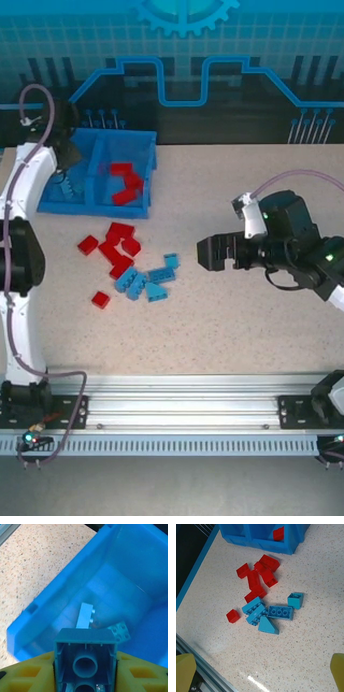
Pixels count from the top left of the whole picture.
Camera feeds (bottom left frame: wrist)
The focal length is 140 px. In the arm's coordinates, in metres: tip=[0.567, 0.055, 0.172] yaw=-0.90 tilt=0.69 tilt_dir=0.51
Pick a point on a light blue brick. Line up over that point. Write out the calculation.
Light blue brick: at (85, 653)
Going straight down, the gripper lands at: (85, 657)
Gap right in the image ≈ -0.003 m
Gap up in the image ≈ 0.006 m
Image right, in the arm's axes = (cos(yaw), sin(yaw)) = (cos(-0.90), sin(-0.90)) = (0.622, -0.783)
Image up, in the arm's axes = (-sin(yaw), cos(yaw)) = (0.783, 0.622)
Move = gap right · image right + gap up · image up = -0.003 · (0.622, -0.783) + 0.006 · (0.783, 0.622) = (0.003, 0.006) m
New position = tip + move = (0.567, 0.055) + (0.003, 0.006) = (0.570, 0.061) m
Length of the move = √(0.003² + 0.006²) = 0.007 m
Lined up already (within 0.02 m)? 0.007 < 0.02, so yes
